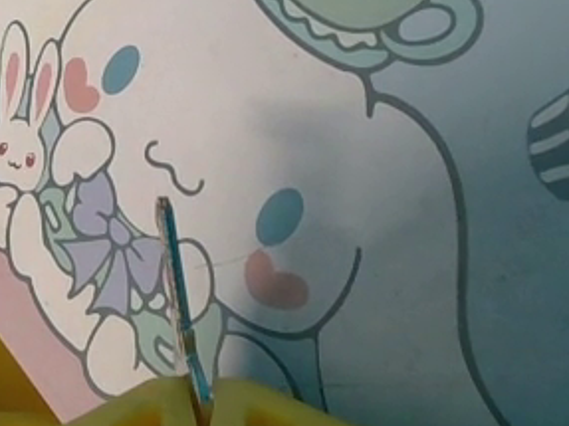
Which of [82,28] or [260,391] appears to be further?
[82,28]

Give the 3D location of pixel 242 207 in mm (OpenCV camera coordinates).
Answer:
(-6, -1, 104)

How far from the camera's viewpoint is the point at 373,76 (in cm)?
9.6

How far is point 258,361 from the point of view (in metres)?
0.10

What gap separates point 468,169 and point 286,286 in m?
0.03

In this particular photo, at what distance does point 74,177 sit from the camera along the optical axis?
0.12 meters

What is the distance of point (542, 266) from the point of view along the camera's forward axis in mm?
87

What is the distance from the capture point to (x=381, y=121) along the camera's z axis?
0.10 m

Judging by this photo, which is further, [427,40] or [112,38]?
[112,38]

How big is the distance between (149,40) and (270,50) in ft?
0.07

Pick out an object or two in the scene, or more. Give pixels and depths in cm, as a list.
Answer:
- key [181, 296]: 10.2 cm

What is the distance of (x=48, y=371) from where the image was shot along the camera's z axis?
11.8 centimetres

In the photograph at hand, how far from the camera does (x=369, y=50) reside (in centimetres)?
9.7

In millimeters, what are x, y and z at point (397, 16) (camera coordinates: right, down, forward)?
(14, -24, 95)

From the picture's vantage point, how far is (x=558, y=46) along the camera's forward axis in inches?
3.43

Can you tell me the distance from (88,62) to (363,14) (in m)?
0.04

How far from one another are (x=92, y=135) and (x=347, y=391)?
0.175 feet
